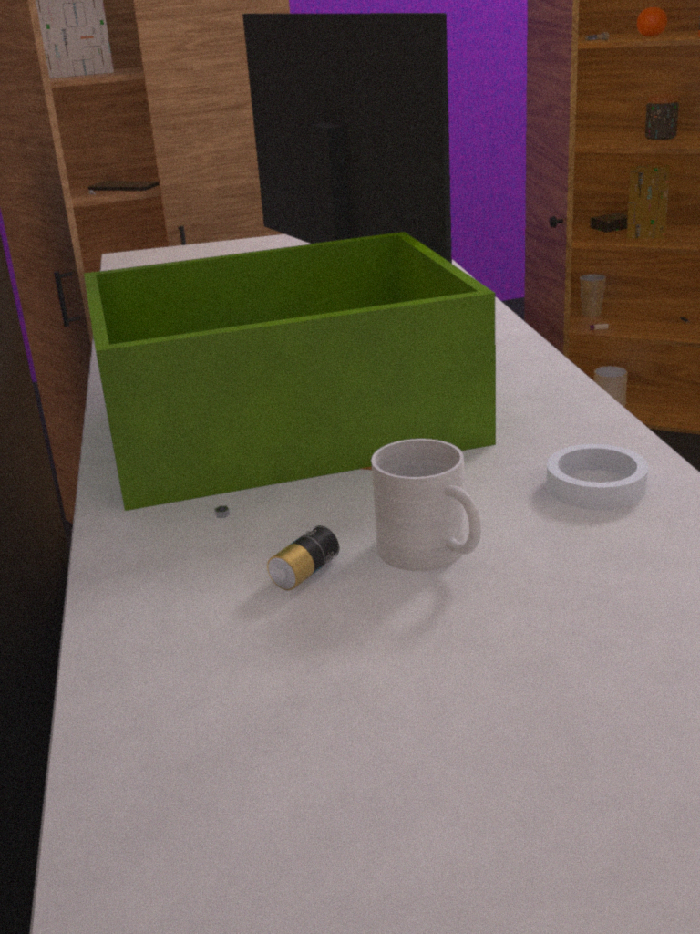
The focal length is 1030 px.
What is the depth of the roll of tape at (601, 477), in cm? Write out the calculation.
Actual span: about 9.4 cm
Opposite edges: (547, 477), (647, 477)
Span in pixels = 647 - 547 = 100 px
Depth = focal length * actual span / span in pixels = 1030 * 9.4 / 100 = 96.8 cm
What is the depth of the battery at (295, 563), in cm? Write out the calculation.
Actual span: about 6.7 cm
Opposite edges: (273, 580), (333, 534)
Span in pixels = sqrt((333 - 273)^2 + (580 - 534)^2) = 76 px
Depth = focal length * actual span / span in pixels = 1030 * 6.7 / 76 = 90.8 cm
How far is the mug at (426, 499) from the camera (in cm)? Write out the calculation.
Actual span: about 11.9 cm
Opposite edges: (422, 439), (431, 569)
Span in pixels = sqrt((431 - 422)^2 + (569 - 439)^2) = 130 px
Depth = focal length * actual span / span in pixels = 1030 * 11.9 / 130 = 94.3 cm
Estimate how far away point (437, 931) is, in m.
0.56
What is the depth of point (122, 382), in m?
0.98
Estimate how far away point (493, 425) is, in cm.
110.9
